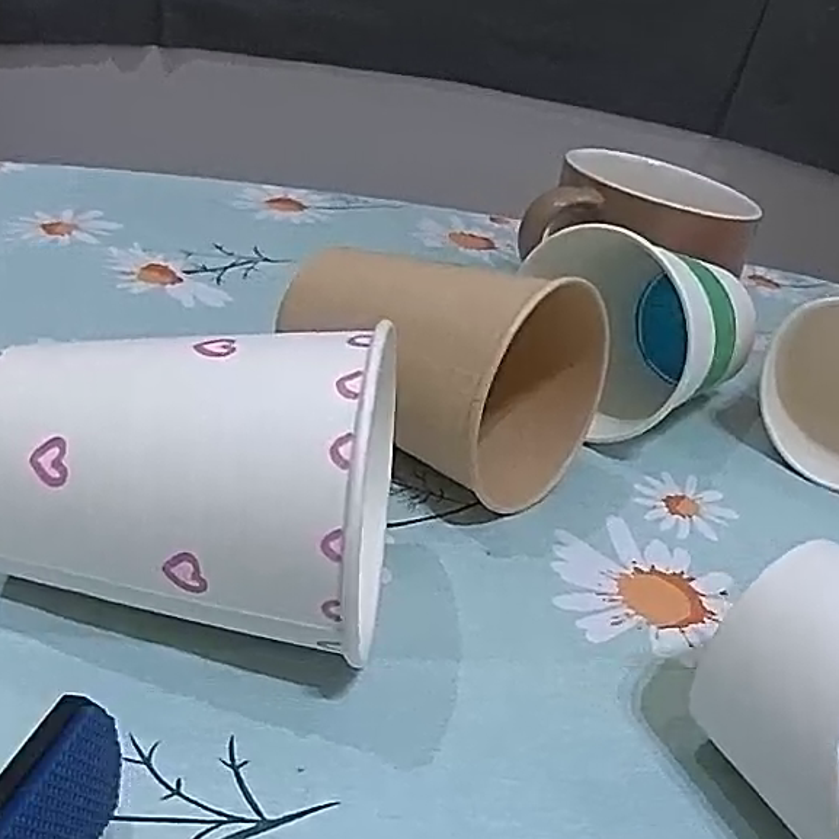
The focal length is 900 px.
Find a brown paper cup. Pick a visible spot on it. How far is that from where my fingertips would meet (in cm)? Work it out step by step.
Where the fingertips would meet: pixel (475, 685), depth ≈ 13.1 cm
Brown paper cup: pixel (464, 375), depth ≈ 22.8 cm
Forward = object depth - fingertip depth = 22.8 - 13.1 = 9.7 cm
Right of the fingertips ≈ -0.3 cm
Down from the fingertips ≈ -5.4 cm
Total distance = √(forward² + right² + down²) = √(9.7² + (-0.3)² + (-5.4)²) = 11.1 cm
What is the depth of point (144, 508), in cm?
16.1
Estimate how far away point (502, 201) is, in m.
1.045
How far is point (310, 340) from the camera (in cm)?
17.6
